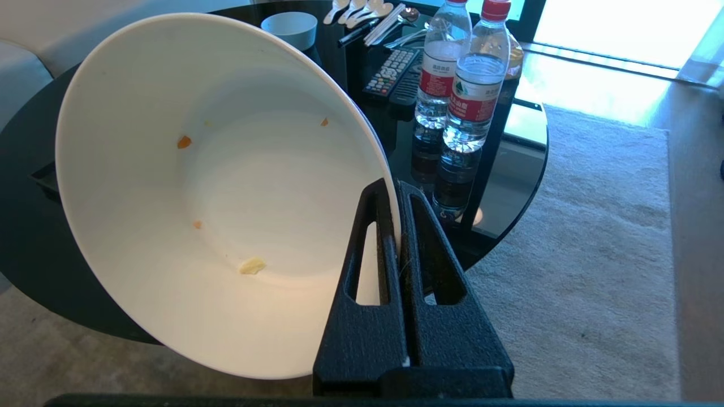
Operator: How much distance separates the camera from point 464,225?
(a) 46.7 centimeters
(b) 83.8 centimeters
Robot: a
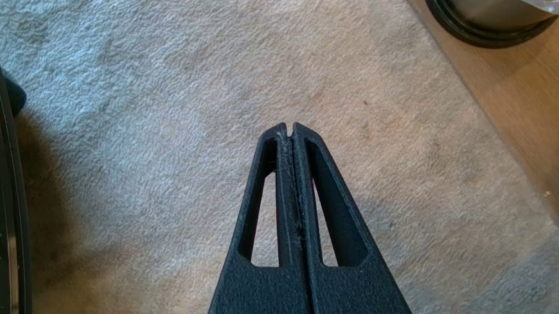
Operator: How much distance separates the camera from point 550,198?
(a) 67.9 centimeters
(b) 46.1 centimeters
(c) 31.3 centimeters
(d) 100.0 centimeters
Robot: a
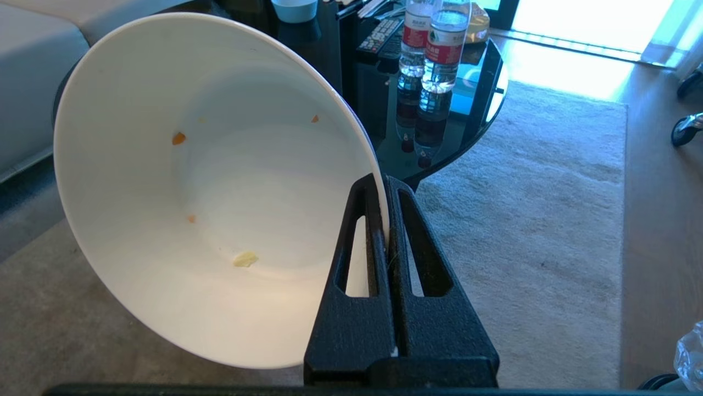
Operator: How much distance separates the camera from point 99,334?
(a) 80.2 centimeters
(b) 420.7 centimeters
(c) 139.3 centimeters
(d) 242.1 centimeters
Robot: a
